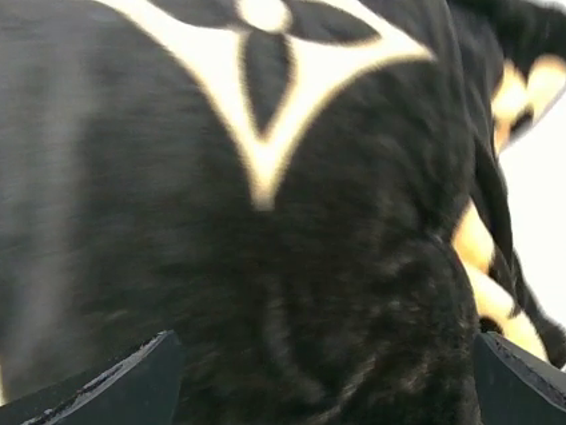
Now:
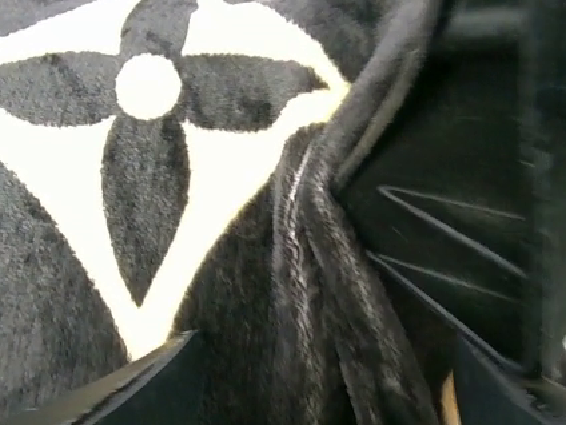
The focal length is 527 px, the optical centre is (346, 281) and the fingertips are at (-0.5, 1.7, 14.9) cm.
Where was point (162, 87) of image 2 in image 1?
[274, 13]
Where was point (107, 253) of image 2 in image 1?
[241, 109]
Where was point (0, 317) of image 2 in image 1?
[167, 144]
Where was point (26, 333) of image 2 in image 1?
[184, 156]
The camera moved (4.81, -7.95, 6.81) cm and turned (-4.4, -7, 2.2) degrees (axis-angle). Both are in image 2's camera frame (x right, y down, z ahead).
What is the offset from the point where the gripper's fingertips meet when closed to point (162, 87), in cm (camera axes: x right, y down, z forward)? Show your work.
Same point in image 1: (274, 13)
Lens distortion: small
With the camera's turn undone = (274, 13) rotated by (4.4, 7, -2.2) degrees = (326, -35)
Shift in x = 326 - 162 = 164 px
Pixels from centre = 326 - 346 = -20 px
Depth = (focal length * move right - pixels from centre * move ahead) / shift = (527 * 4.81 - (-20) * 6.81) / 164 = (2534.87 - (-136.2)) / 164 = 2671.07 / 164 = 16.3 cm
Right of the camera = (x - centre x) * depth / focal length = (162 - 346) * 16.3 / 527 = -5.7 cm
Down from the camera = (y - centre y) * depth / focal length = (87 - 281) * 16.3 / 527 = -6.0 cm
From the fingertips = (right, down, depth) - fingertips = (-5.7, -6.0, 16.3) - (-0.5, 1.7, 14.9) = (-5.2, -7.7, 1.4) cm
Would the fingertips close on that exact spot? no
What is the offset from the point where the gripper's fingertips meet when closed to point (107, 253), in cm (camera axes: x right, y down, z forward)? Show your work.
Same point in image 1: (241, 109)
Lens distortion: small
With the camera's turn undone = (241, 109) rotated by (4.4, 7, -2.2) degrees = (297, 69)
Shift in x = 297 - 107 = 190 px
Pixels from centre = 297 - 346 = -49 px
Depth = (focal length * move right - pixels from centre * move ahead) / shift = (527 * 4.81 - (-49) * 6.81) / 190 = (2534.87 - (-333.69)) / 190 = 2868.56 / 190 = 15.1 cm
Right of the camera = (x - centre x) * depth / focal length = (107 - 346) * 15.1 / 527 = -6.8 cm
Down from the camera = (y - centre y) * depth / focal length = (253 - 281) * 15.1 / 527 = -0.8 cm
From the fingertips = (right, down, depth) - fingertips = (-6.8, -0.8, 15.1) - (-0.5, 1.7, 14.9) = (-6.3, -2.5, 0.2) cm
Would the fingertips close on that exact spot? no
